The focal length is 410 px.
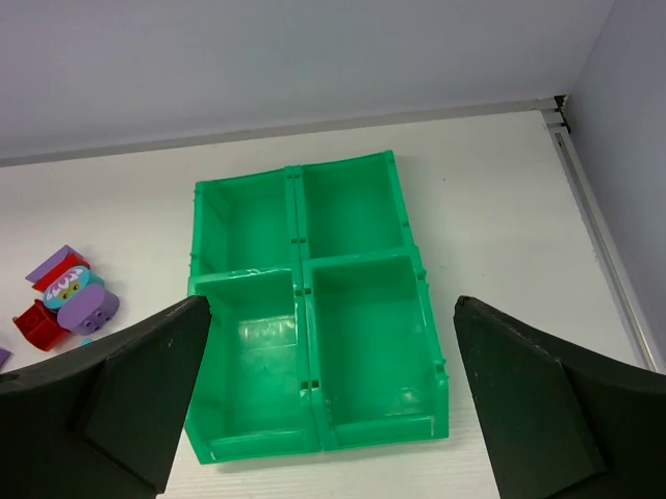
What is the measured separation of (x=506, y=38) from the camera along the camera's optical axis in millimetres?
529

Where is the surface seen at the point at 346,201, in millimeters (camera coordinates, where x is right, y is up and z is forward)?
(22, 62, 548)

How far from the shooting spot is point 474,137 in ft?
1.90

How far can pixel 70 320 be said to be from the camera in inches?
18.79

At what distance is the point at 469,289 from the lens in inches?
18.54

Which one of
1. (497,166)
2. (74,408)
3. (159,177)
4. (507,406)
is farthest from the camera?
(159,177)

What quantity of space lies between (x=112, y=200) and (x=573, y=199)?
0.63 metres

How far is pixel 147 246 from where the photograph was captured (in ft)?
1.81

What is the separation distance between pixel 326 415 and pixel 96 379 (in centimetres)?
31.3

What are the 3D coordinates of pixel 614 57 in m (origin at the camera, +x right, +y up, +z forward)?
(0.347, 0.232, 0.493)

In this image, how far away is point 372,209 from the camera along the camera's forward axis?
1.756 feet

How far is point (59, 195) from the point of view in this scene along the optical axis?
619 mm

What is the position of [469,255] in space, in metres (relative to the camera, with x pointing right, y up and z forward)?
(0.168, -0.009, 0.491)

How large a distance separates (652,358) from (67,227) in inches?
29.52

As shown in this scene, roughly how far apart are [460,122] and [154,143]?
47.6 centimetres

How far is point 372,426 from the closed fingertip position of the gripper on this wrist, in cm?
26.8

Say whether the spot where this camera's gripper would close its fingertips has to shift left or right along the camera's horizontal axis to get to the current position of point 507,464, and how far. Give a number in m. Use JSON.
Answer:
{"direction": "right", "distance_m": 0.046}

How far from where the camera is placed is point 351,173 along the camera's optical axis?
53.8 cm

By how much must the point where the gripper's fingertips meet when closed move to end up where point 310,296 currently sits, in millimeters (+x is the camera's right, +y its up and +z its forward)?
(-18, -27, 251)

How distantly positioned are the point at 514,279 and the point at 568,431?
0.43 m

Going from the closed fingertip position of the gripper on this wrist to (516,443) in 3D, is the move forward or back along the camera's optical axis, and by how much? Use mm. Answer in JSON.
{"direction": "back", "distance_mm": 51}

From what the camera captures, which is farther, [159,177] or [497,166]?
[159,177]

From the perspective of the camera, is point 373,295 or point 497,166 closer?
point 373,295

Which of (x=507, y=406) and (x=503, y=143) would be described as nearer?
(x=507, y=406)

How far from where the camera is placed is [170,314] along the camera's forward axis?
0.400 feet

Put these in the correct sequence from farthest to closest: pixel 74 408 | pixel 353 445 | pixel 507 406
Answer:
pixel 353 445 → pixel 507 406 → pixel 74 408

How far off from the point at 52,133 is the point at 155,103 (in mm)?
194
